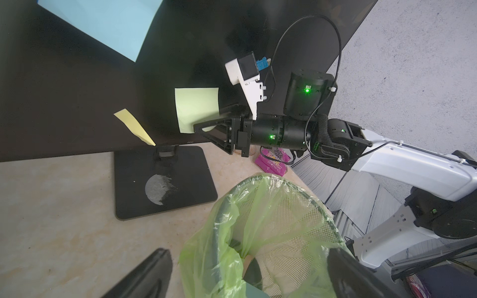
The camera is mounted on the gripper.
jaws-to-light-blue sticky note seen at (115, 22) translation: Left: 13.7 centimetres, up: 12.6 centimetres, forward: 15.9 centimetres.
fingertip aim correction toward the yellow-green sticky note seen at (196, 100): Left: 8.3 centimetres, up: 3.3 centimetres.
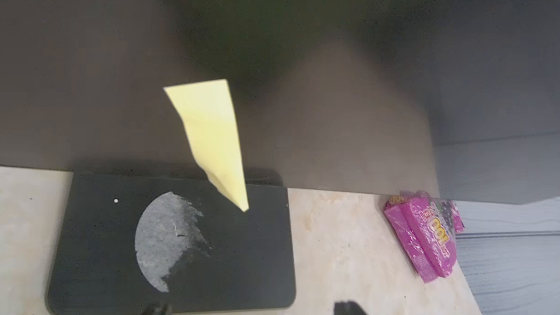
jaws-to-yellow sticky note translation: Left: 0.7 centimetres, up: 2.4 centimetres, forward: 4.4 centimetres.
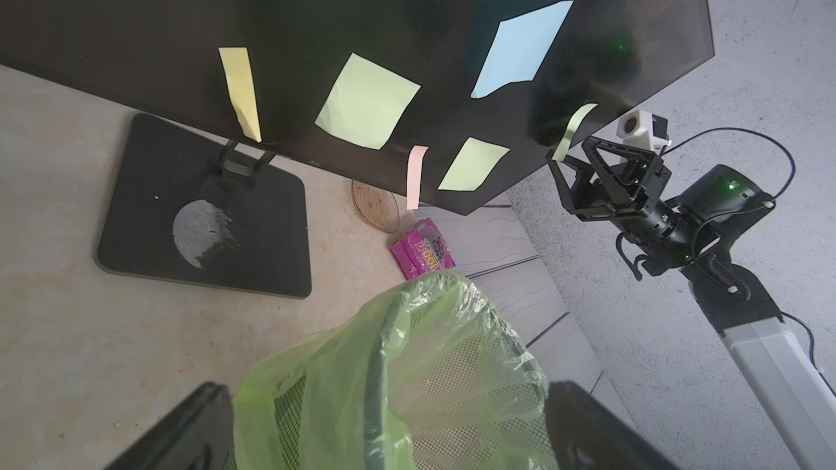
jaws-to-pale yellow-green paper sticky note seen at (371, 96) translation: Left: 0.2 centimetres, up: 2.4 centimetres, forward: 25.1 centimetres.
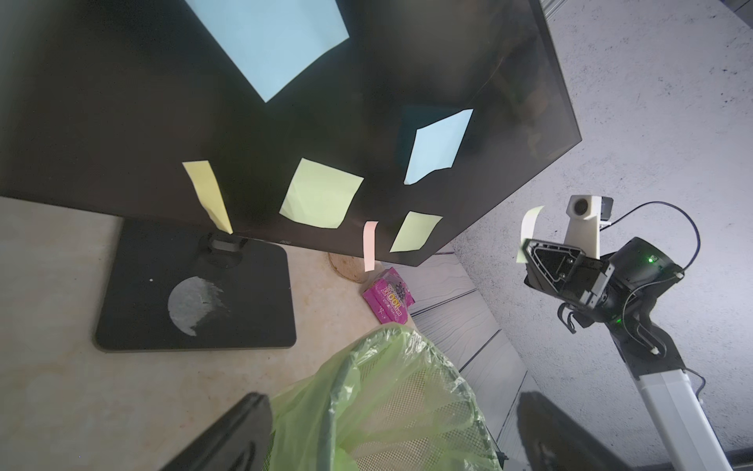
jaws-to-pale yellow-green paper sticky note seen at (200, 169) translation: Left: 16.3 centimetres, up: 3.8 centimetres, forward: 17.6 centimetres.
